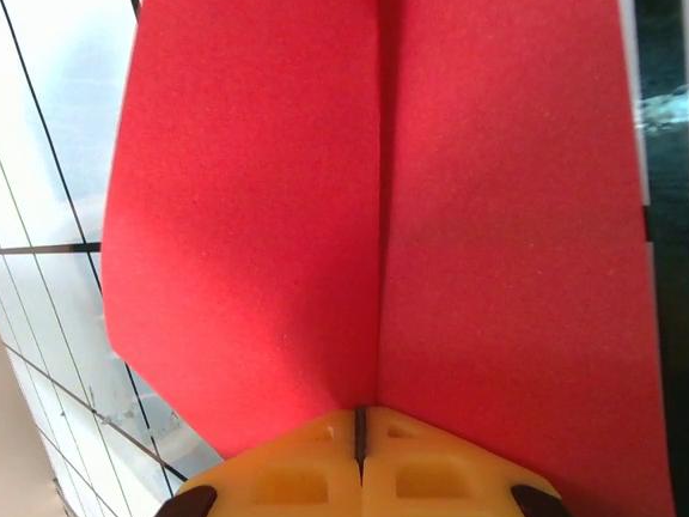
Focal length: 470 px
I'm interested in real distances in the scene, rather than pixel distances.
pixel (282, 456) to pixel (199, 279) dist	4 centimeters
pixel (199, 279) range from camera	9 centimeters
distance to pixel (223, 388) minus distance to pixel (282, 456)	3 centimeters
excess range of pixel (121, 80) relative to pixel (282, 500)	5 centimeters
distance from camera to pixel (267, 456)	7 centimeters
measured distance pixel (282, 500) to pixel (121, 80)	11 centimeters
